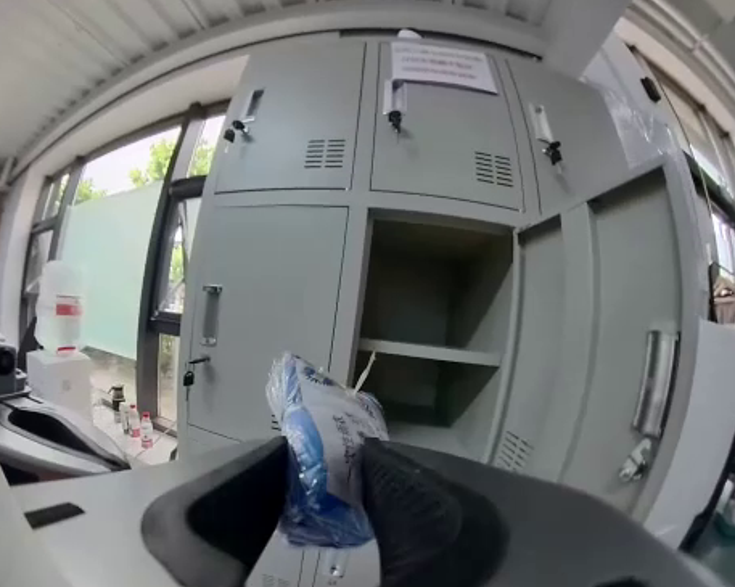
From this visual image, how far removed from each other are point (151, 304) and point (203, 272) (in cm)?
117.3

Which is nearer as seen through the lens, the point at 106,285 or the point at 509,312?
the point at 509,312

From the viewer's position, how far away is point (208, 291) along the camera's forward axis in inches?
14.39

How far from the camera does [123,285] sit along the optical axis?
115.1 cm

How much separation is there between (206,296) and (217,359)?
113 millimetres

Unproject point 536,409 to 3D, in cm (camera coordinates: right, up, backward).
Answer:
(23.4, -14.9, -28.1)

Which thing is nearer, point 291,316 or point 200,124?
point 291,316

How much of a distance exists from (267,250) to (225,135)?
246mm

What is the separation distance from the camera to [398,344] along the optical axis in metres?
0.406

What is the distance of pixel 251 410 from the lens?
0.343 meters

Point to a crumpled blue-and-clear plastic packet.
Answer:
(317, 417)

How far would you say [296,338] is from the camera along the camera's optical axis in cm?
35.8

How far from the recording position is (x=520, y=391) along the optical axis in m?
0.322

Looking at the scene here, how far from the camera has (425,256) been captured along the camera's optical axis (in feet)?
2.301

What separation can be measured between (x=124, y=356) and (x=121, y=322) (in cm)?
23.3

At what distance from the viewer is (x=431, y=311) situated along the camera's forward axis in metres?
0.759

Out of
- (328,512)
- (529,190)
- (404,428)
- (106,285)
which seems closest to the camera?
(328,512)

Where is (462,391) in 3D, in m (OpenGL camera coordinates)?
(0.229, -0.226, -0.539)
